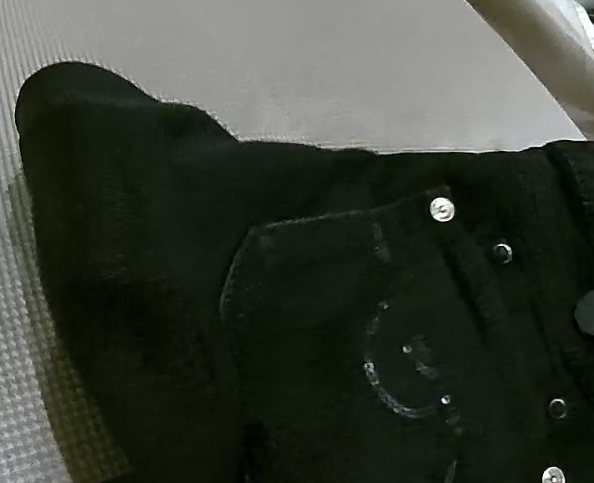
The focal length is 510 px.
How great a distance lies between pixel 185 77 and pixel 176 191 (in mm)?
130

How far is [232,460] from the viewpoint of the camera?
0.339ft

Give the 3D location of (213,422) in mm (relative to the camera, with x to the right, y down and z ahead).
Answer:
(-18, 40, 109)

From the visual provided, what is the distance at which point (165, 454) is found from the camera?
3.92 inches

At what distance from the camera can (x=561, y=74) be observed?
0.647 meters

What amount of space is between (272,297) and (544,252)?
0.402ft

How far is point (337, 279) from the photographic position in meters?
0.167

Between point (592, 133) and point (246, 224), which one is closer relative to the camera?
point (246, 224)

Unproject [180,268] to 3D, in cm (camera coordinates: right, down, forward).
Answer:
(-3.0, 0.7, 13.0)

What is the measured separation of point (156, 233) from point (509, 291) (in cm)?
13.4

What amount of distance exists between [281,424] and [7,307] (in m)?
0.096

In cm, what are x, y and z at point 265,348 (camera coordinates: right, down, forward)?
(-0.9, 3.0, 14.5)

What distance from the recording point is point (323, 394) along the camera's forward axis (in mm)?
145

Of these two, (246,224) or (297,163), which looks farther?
(297,163)

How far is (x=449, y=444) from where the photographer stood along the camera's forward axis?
0.150m

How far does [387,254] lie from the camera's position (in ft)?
0.591

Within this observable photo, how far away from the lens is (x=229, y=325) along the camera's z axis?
0.142 m

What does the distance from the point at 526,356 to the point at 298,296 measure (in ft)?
0.300

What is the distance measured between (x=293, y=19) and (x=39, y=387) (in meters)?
0.294

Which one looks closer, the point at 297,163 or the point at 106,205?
the point at 106,205

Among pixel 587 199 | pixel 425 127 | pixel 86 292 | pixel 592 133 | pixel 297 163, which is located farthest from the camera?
pixel 592 133

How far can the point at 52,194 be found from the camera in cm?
12.7

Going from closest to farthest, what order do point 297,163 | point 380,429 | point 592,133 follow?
1. point 380,429
2. point 297,163
3. point 592,133
